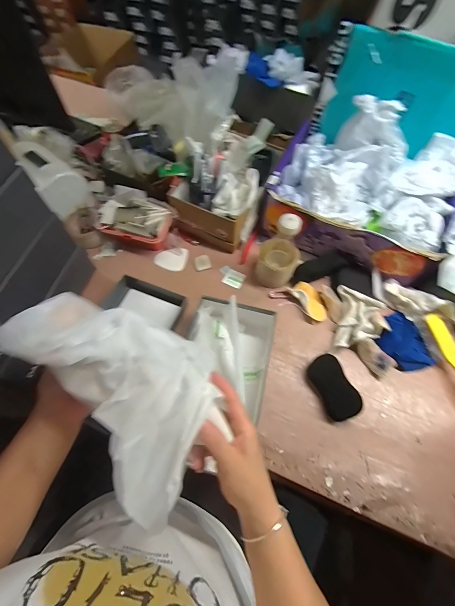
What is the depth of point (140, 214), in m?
0.636
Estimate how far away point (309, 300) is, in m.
0.612
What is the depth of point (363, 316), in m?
0.566
